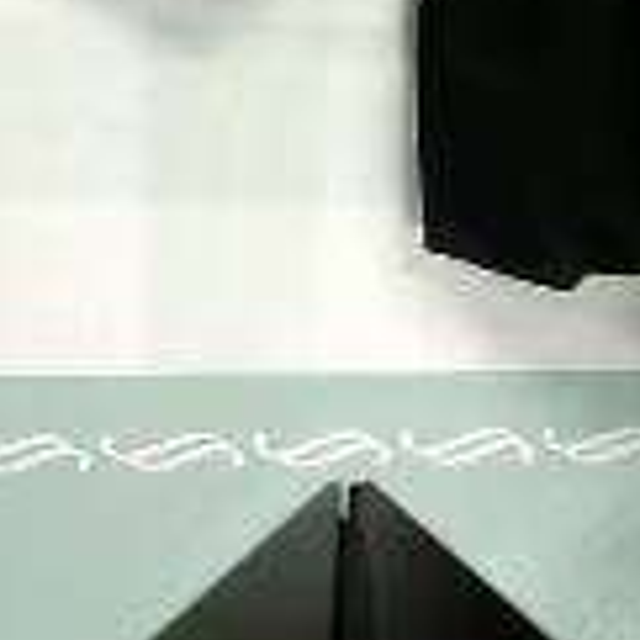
So how far away from us is the surface at (166, 404) in this picture? Report lengths in inches. Tell me briefly.
=> The surface at (166, 404) sits 11.7 inches from the camera.
Camera-to-surface at (230, 29) range? Report lengths in inches. Tell me briefly.
=> The surface at (230, 29) sits 10.9 inches from the camera.
How far away does the surface at (547, 378) sit from the point where this was shot? Report lengths in inches. Use a full sentence.
=> The estimated depth of the surface at (547, 378) from the camera is 12.2 inches.
